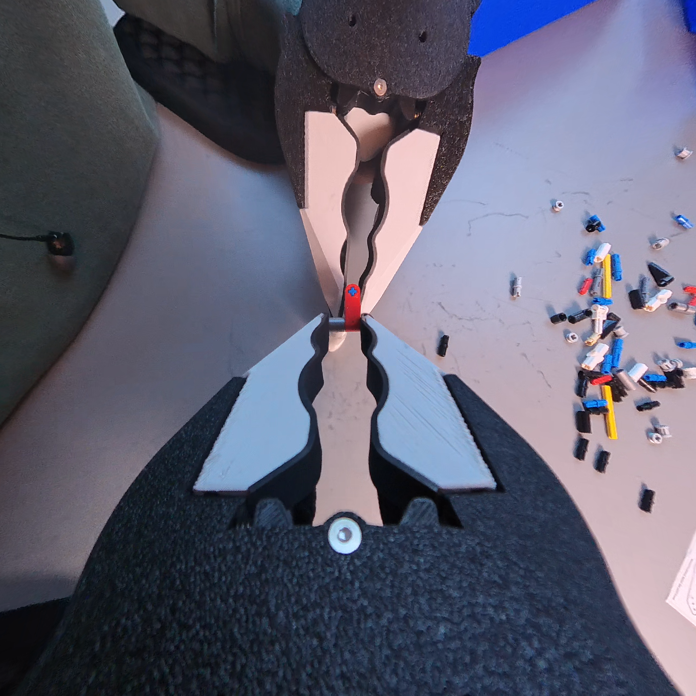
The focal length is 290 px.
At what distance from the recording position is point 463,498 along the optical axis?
0.203 ft

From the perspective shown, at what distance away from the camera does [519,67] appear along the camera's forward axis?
0.283 meters

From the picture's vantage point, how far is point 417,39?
12.5 centimetres

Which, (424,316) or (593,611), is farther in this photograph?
(424,316)

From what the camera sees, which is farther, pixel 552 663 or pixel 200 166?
pixel 200 166

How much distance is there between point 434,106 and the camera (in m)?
0.137

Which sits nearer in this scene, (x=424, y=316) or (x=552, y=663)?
(x=552, y=663)

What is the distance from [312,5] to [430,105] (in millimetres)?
61

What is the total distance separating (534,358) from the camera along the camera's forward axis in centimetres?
22.7

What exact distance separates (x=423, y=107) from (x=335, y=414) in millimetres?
180

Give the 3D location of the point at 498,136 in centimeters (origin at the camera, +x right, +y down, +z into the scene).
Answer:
(13.6, -19.2, 26.5)

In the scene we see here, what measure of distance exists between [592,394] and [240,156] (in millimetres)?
334

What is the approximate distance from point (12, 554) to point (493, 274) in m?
0.368

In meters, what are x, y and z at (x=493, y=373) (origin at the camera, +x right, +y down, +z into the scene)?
(0.111, 0.020, 0.222)

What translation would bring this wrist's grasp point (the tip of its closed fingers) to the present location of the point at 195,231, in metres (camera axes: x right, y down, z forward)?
(-0.114, -0.073, 0.067)

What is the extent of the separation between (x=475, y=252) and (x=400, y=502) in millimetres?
223

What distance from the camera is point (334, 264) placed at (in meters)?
0.158

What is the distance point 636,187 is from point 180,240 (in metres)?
0.400

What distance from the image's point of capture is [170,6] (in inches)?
8.04

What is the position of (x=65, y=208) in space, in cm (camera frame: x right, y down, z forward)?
(-17.2, -8.5, 17.7)

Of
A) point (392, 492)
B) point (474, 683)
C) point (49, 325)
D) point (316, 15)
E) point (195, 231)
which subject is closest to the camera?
point (474, 683)

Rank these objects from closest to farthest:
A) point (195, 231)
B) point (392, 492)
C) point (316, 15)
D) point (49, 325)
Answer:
1. point (392, 492)
2. point (316, 15)
3. point (49, 325)
4. point (195, 231)

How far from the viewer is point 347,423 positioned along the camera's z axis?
0.204 m

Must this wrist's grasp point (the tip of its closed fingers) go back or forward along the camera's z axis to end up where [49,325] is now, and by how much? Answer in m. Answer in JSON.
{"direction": "forward", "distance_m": 0.028}

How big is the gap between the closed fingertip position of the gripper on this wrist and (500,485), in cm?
10.5

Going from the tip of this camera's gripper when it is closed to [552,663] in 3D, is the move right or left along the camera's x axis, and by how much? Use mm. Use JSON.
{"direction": "right", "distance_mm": 27}

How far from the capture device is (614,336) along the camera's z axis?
0.237 m
